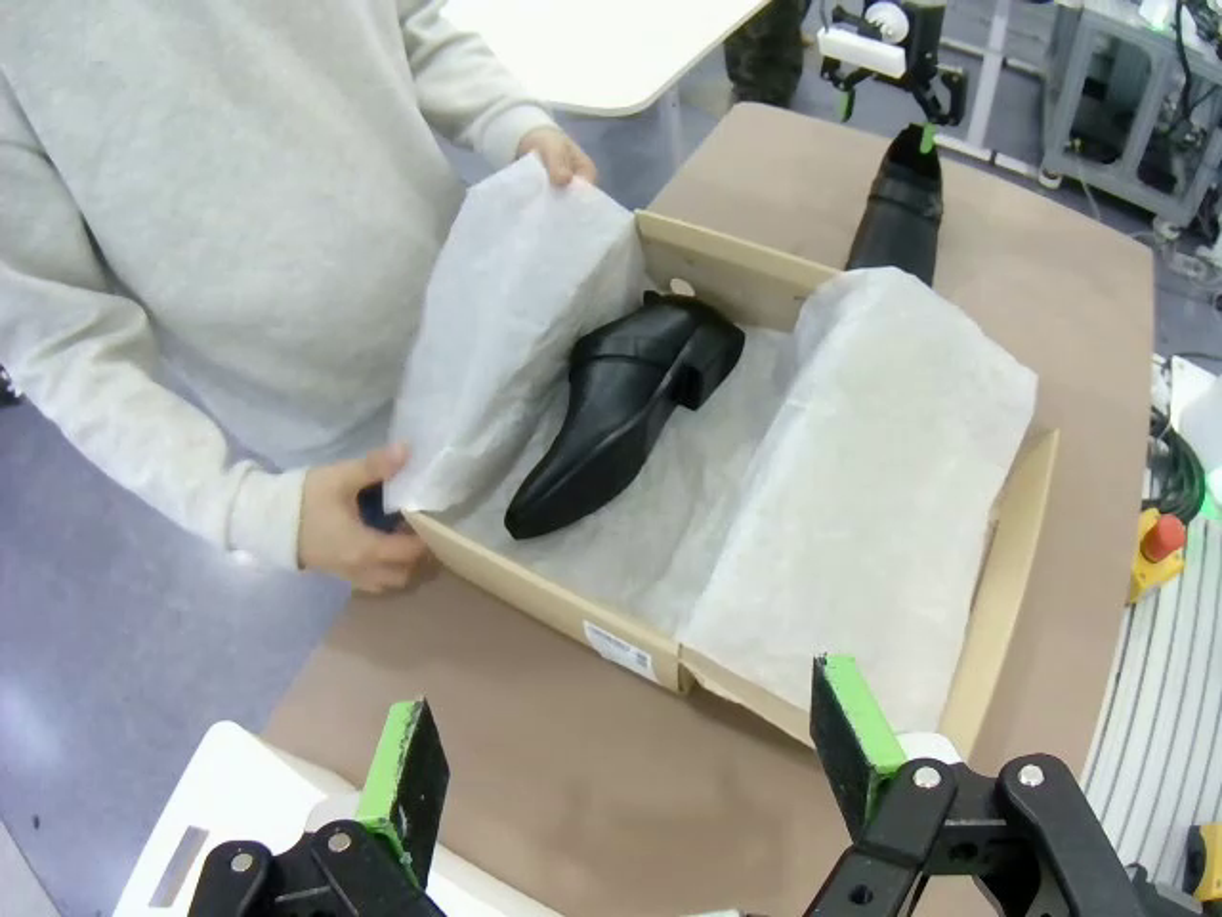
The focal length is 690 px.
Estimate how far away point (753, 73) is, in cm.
201.0
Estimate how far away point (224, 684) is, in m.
1.511
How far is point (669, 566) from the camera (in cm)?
54.2
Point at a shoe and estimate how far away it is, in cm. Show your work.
Position in the image: (659, 358)
Endpoints: (569, 380), (647, 452)
Size in pixels = sqrt((647 - 569)**2 + (452 - 380)**2) = 106 px
True size ~ 8.3 cm
Distance from the camera = focal length * true size / size in pixels = 690 * 8.3 / 106 = 54.0 cm
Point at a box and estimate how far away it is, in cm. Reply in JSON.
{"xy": [757, 285], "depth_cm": 58.3}
